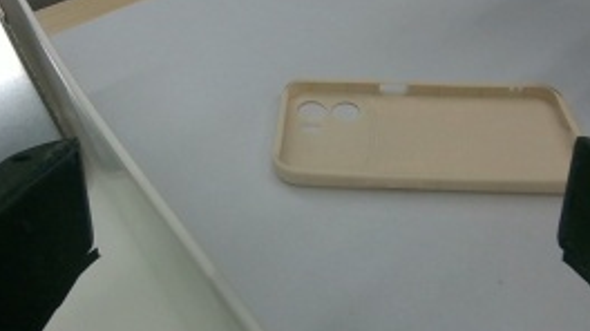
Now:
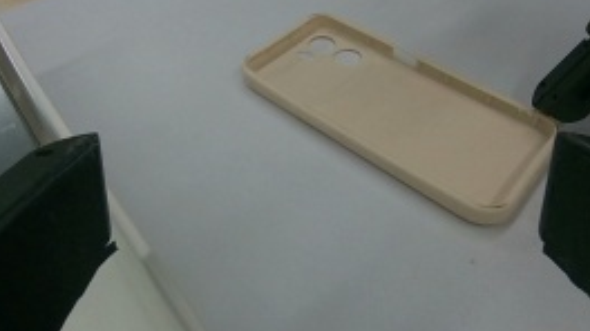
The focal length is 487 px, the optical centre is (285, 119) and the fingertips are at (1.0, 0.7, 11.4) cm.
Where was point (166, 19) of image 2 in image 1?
[195, 47]
